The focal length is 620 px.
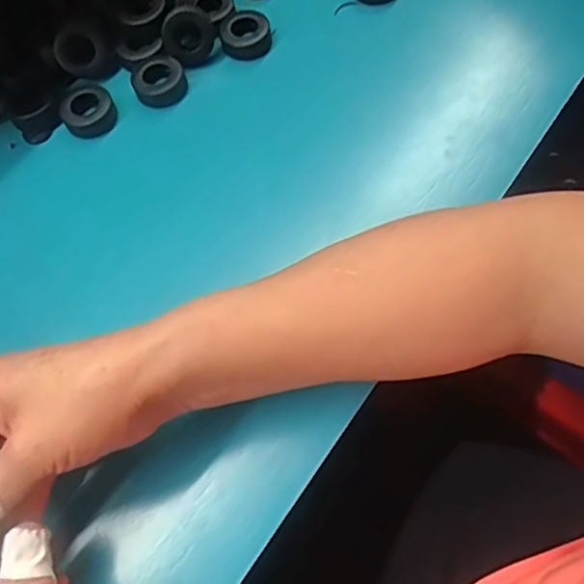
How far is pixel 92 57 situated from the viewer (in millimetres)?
478

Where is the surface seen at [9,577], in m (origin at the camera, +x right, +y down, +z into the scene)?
(-0.123, 0.125, 0.271)

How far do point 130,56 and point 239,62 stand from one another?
0.279 feet

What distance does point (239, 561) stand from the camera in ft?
1.036

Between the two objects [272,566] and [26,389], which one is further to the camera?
[272,566]

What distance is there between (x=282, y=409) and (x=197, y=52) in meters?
0.293

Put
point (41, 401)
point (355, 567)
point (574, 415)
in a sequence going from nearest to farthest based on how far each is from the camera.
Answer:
point (41, 401) < point (355, 567) < point (574, 415)

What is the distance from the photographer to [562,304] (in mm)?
291

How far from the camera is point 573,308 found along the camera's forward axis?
28.9 cm

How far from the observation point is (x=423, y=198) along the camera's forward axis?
414 mm

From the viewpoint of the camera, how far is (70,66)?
0.480 metres

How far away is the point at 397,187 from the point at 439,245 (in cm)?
14.2

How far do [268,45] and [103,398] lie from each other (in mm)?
335

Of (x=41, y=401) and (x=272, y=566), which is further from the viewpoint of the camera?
(x=272, y=566)

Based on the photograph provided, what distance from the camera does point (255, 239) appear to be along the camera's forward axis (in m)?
0.441

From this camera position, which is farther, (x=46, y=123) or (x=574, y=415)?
(x=574, y=415)

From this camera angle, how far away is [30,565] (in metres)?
0.275

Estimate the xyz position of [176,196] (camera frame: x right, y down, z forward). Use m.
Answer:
(-0.085, -0.071, 0.458)

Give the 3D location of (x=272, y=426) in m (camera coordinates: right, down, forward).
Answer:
(-0.011, 0.075, 0.347)

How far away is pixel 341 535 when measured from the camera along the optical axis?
1.753 ft

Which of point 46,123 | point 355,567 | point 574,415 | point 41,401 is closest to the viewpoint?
point 41,401

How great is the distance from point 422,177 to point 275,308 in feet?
0.604

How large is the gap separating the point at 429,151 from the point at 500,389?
0.282m
